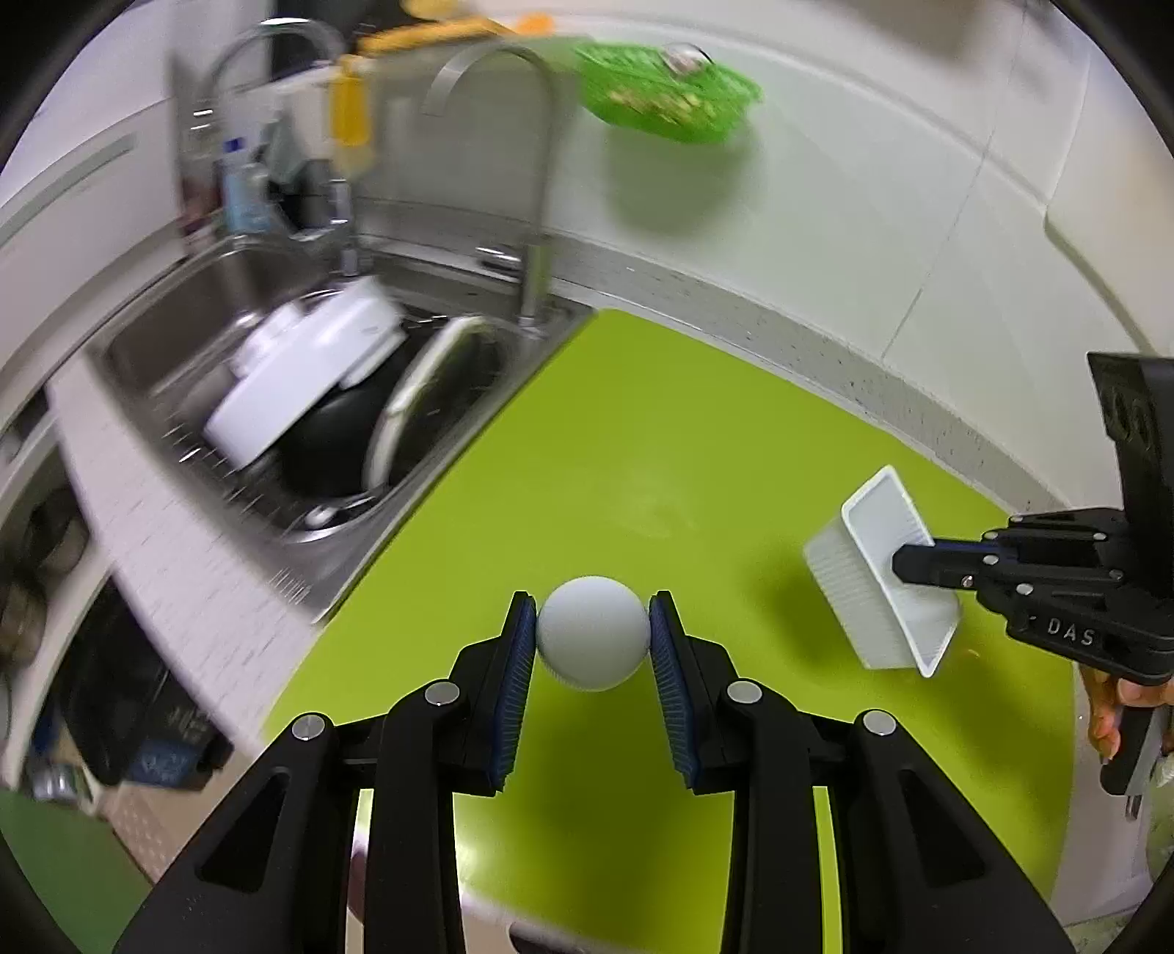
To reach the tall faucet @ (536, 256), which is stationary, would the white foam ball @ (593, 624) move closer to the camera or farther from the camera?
farther
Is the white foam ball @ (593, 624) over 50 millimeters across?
no
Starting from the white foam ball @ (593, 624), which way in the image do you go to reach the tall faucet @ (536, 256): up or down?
up
